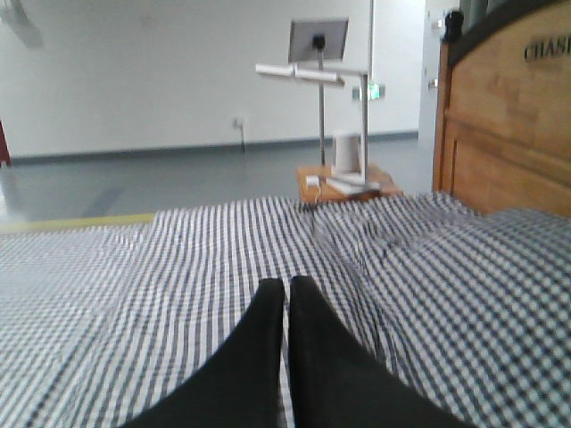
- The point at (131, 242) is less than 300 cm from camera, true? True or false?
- True.
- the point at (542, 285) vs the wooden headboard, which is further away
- The wooden headboard lies farther out.
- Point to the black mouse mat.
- I'd need a view that shows the black mouse mat, and this one doesn't.
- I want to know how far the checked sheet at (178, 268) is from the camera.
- I'd say 106.2 cm.
